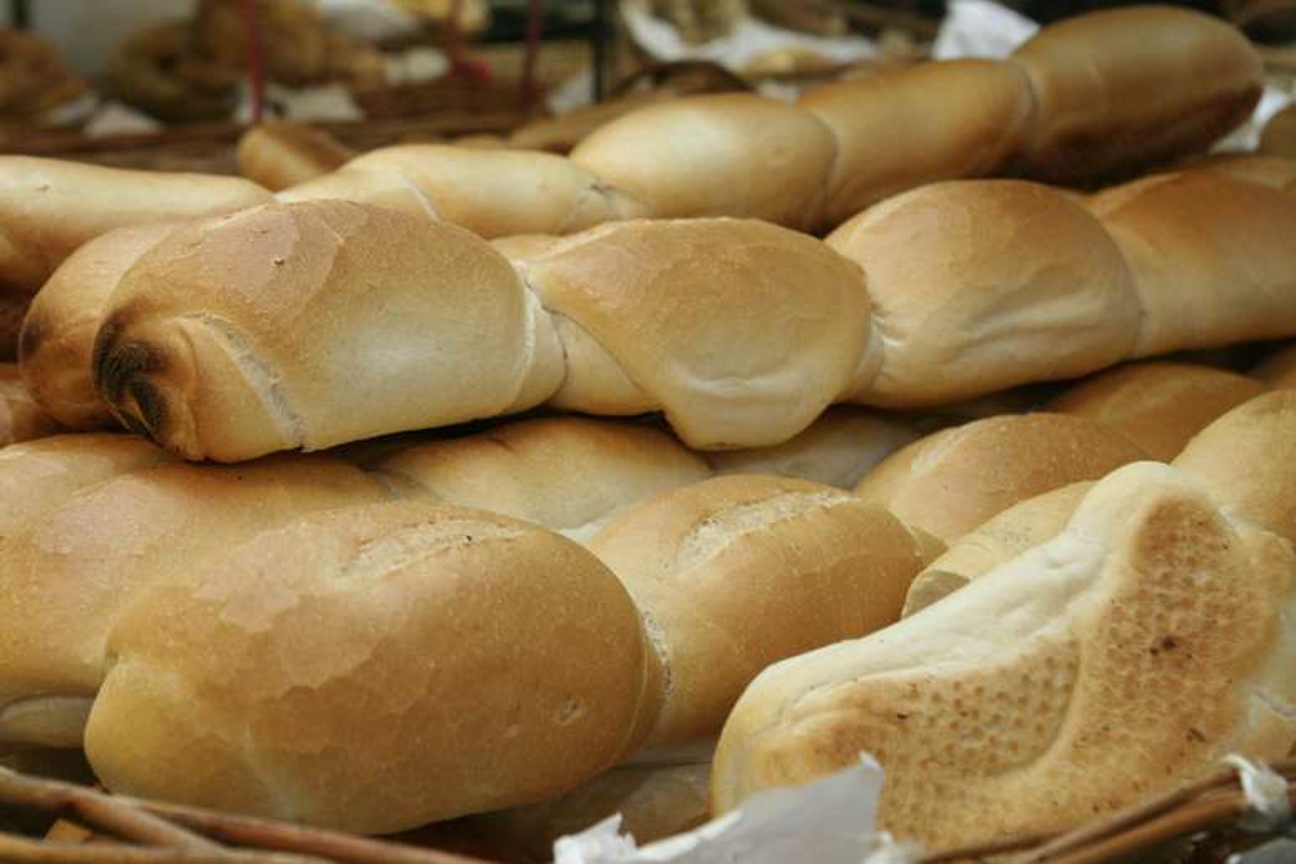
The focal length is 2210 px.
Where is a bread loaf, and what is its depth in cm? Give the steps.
Location: (377, 670)
Edge pixels: (96, 705), (643, 645)
Apparent span = sqrt((643 - 96)^2 + (705 - 645)^2) = 550 px
Physical span: about 11.5 cm
Distance from the camera = focal length * physical span / apparent span = 2210 * 11.5 / 550 = 46.2 cm
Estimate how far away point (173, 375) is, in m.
0.518
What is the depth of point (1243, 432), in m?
0.540
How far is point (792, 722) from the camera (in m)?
0.453
